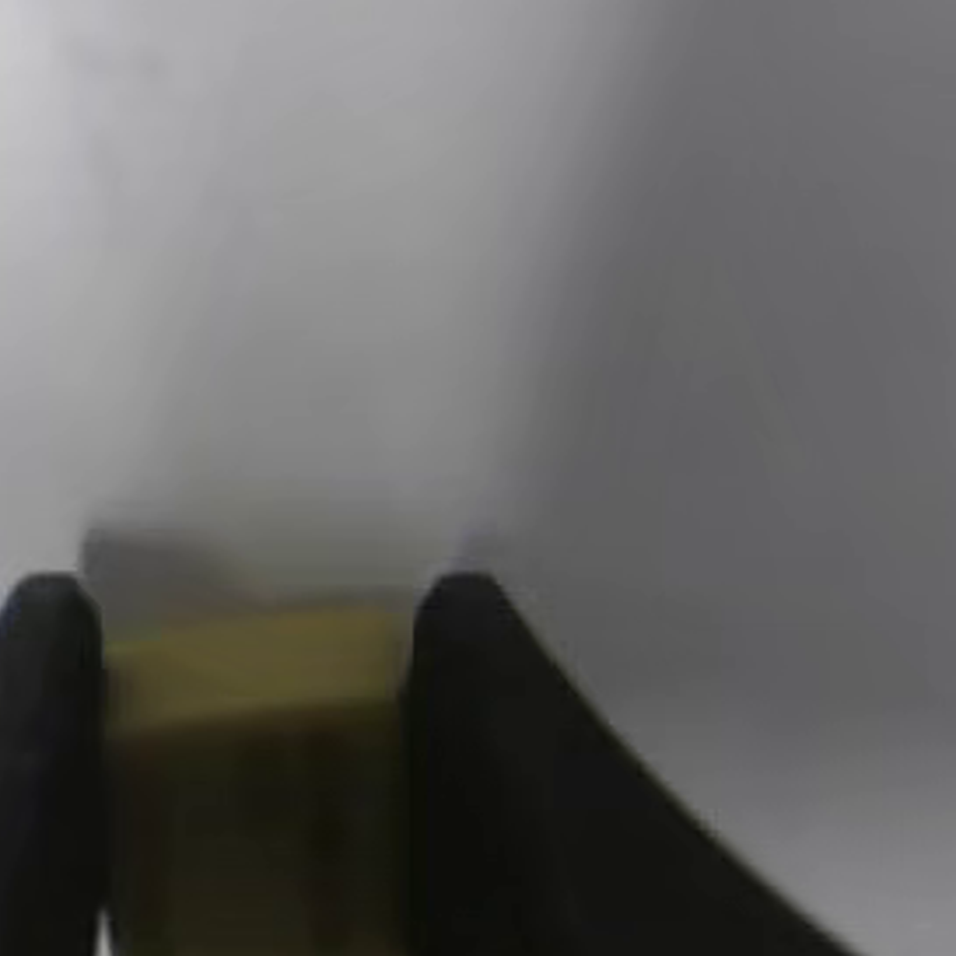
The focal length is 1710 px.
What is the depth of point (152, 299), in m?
0.116
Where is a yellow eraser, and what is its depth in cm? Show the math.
Location: (253, 723)
Opposite edges: (113, 876), (400, 861)
Apparent span = √((400 - 113)² + (876 - 861)²) = 287 px
Real span ≈ 1.8 cm
Distance from the camera = focal length × real span / apparent span = 1710 × 1.8 / 287 = 10.7 cm
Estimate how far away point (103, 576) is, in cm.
12.5
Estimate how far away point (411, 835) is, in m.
0.111
